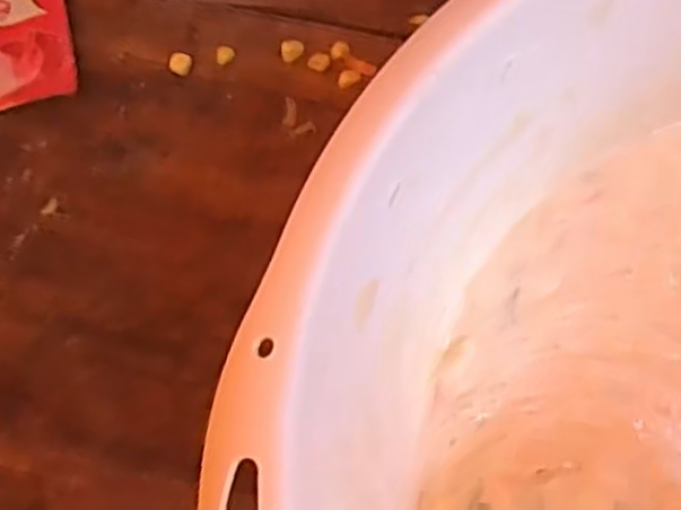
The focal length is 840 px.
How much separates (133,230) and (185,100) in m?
0.048

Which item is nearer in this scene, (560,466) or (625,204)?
(560,466)

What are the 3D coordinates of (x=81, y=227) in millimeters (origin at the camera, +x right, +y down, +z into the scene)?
(-81, -9, 285)

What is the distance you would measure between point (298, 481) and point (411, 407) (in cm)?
5.3

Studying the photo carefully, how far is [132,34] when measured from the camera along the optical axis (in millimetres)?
305

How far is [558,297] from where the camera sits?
0.697 ft

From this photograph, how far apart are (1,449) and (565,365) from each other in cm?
16.8

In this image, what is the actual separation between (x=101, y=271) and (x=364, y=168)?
0.141m

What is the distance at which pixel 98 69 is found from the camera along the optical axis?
0.993ft

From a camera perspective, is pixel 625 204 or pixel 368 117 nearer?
pixel 368 117

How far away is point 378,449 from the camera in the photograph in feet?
0.596

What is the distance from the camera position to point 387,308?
182mm

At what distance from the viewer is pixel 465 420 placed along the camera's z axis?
0.667ft

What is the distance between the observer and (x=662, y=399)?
19.8 cm

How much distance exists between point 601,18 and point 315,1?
13.4 centimetres

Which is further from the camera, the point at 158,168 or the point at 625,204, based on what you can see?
the point at 158,168

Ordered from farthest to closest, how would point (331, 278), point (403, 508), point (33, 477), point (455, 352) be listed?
1. point (33, 477)
2. point (455, 352)
3. point (403, 508)
4. point (331, 278)

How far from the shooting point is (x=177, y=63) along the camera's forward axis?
0.294 meters

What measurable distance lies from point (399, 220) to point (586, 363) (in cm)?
6.5

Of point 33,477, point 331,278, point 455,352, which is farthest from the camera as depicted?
point 33,477

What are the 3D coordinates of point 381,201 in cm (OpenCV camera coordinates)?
(0.9, -1.1, 17.1)

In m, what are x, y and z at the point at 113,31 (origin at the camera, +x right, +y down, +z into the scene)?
(-0.078, -0.079, 0.306)

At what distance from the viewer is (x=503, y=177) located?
0.207m
